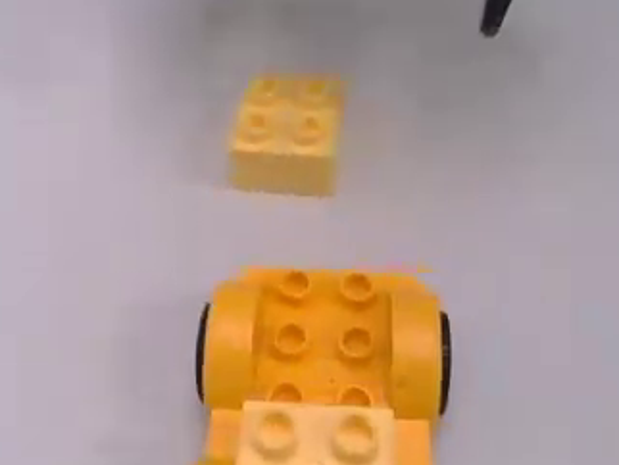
1. Does the yellow studded plastic block near 287,127 fit in 10 millimetres of space side to side?
No
2. Checking: how far is the yellow studded plastic block near 287,127 from my camera right now? A rough figure will do.
Approximately 240 millimetres
